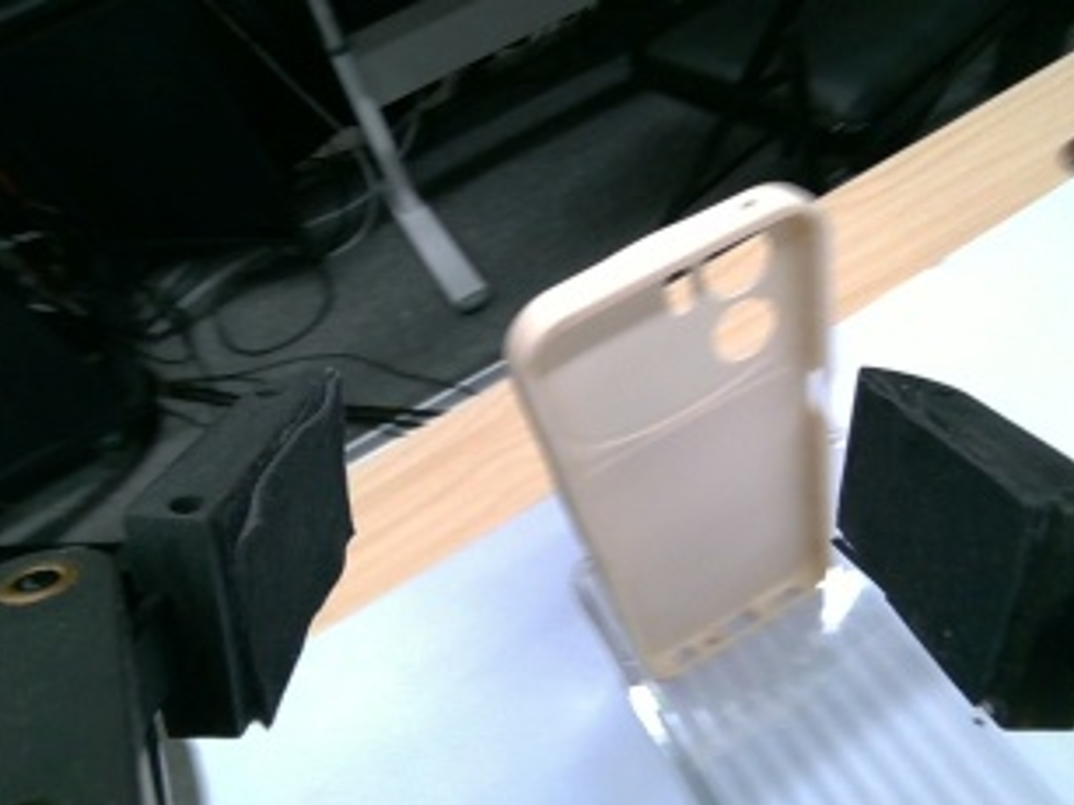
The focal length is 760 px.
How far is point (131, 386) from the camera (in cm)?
137.1
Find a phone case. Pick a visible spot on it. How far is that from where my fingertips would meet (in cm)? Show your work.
Where the fingertips would meet: pixel (612, 471), depth ≈ 11.4 cm
Phone case: pixel (666, 351), depth ≈ 19.0 cm
Ahead = object depth - fingertip depth = 19.0 - 11.4 = 7.6 cm
Right of the fingertips ≈ 2.0 cm
Down from the fingertips ≈ -2.5 cm
Distance = √(ahead² + right² + down²) = √(7.6² + 2.0² + (-2.5)²) = 8.2 cm
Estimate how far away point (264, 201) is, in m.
1.45
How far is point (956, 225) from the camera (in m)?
0.41
